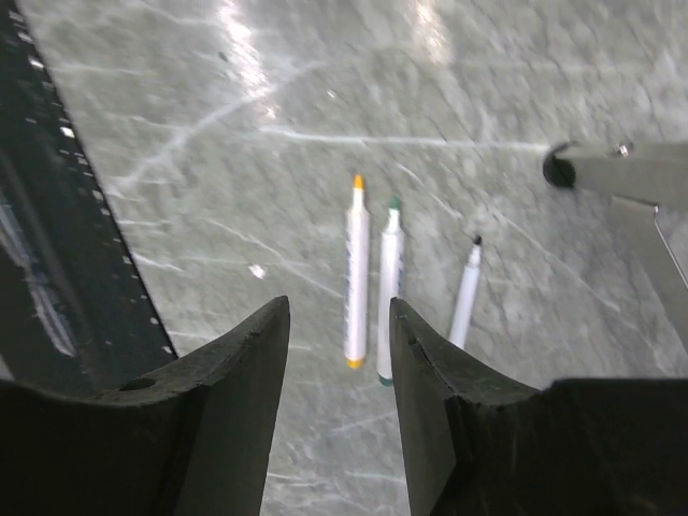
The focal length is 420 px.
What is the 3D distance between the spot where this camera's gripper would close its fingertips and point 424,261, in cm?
10.4

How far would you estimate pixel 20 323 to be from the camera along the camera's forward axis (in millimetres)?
270

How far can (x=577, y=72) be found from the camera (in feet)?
0.688

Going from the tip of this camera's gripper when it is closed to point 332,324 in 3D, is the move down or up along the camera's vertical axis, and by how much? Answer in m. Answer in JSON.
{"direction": "down", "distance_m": 0.023}

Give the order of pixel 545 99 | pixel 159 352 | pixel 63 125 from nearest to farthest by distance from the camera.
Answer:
pixel 545 99, pixel 63 125, pixel 159 352

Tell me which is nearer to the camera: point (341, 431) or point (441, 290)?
point (441, 290)

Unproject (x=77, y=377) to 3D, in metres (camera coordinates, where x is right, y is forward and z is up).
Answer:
(-0.182, 0.277, -0.081)

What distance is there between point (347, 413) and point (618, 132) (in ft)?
0.730

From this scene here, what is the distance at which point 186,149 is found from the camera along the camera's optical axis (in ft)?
0.780

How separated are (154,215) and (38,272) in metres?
0.087

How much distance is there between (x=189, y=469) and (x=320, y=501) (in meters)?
0.265

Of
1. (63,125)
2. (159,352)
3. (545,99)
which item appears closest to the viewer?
(545,99)

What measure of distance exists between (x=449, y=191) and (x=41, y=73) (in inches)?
9.30

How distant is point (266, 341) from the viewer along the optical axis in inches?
4.44

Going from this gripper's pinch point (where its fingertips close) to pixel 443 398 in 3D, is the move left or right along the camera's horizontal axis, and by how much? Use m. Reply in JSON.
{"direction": "right", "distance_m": 0.019}

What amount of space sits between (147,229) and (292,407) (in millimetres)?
143

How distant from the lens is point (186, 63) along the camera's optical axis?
8.90 inches

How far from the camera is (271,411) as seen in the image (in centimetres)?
12.1

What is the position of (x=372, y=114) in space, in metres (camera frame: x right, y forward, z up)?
(0.011, 0.224, 0.075)

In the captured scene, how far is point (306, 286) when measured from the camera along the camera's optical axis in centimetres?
25.2

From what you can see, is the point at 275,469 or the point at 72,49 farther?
the point at 275,469

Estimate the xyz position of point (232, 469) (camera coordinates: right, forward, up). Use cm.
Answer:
(-2.4, 8.4, -4.3)

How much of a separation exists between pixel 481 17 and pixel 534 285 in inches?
5.66

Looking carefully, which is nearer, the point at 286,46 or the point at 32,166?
the point at 286,46

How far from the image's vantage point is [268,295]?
0.837ft

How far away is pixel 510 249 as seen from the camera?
0.771 feet

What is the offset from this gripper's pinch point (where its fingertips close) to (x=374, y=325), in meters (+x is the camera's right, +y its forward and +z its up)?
(0.019, 0.105, -0.023)
